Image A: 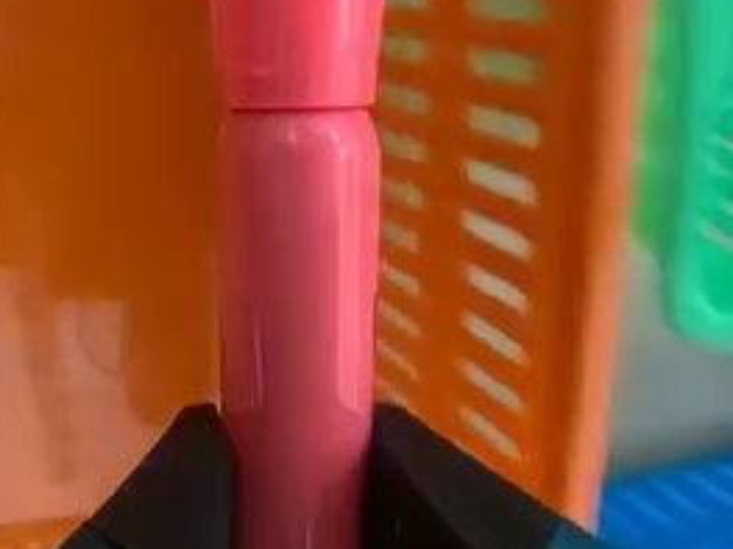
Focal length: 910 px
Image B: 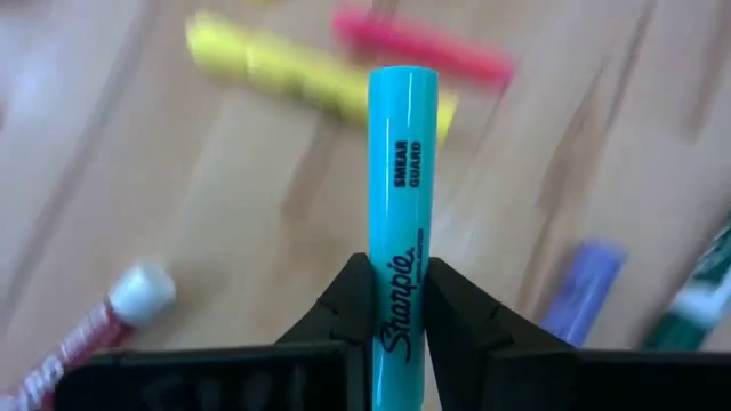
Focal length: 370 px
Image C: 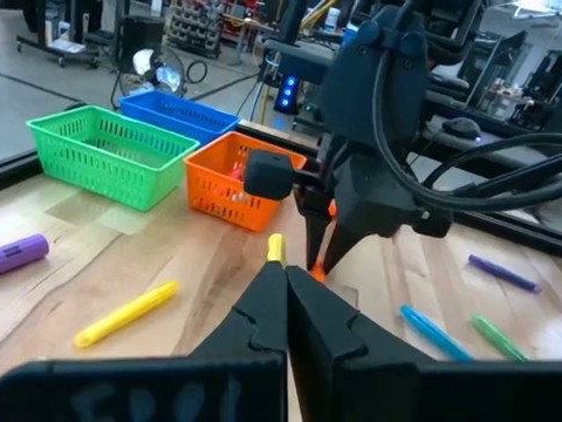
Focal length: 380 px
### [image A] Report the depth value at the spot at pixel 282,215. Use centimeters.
8.5

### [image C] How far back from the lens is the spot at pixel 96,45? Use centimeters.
359.5

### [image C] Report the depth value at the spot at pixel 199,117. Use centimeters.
58.8

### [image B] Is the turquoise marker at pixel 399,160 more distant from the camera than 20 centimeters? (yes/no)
no

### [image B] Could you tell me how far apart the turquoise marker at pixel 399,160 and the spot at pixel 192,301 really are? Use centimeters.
12.2

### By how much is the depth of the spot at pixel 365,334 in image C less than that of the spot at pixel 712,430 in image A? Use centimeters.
12.9

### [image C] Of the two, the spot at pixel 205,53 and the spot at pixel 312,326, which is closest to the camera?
spot at pixel 312,326

